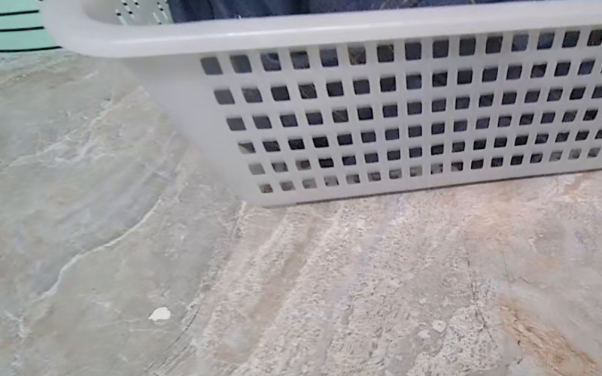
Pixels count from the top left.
Query: Is the separation between the white basket at (461, 117) and the camera under 40 cm? (Y/N)
Result: Y.
Query: Is the separation between the spot at (533, 324) and the camera under 40 cm? (Y/N)
Result: Y.
Query: Is the separation between the spot at (77, 86) and the camera under 27 cm? (Y/N)
Result: N.
Query: Is the separation between the spot at (111, 223) and the camera under 13 cm? (Y/N)
Result: N.
Query: Is the separation between the spot at (591, 125) and the camera under 15 cm? (Y/N)
Result: N.
